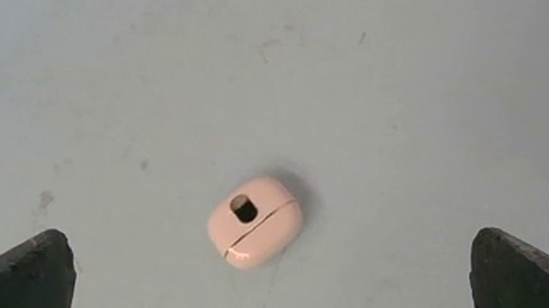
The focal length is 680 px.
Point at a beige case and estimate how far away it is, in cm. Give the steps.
Location: (254, 224)
Opposite edges: (222, 255), (287, 191)
Size in pixels = √((287 − 222)² + (255 − 191)²) = 91 px
Real size ≈ 5.2 cm
Depth = focal length × real size ÷ size in pixels = 680 × 5.2 ÷ 91 = 38.9 cm
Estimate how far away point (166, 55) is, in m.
0.474
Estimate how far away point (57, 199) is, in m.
0.449
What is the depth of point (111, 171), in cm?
44.8
